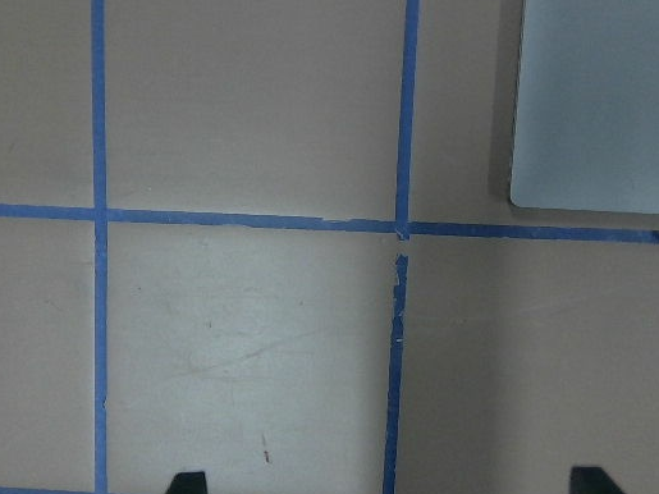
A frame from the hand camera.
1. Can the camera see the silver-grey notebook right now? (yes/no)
Yes.
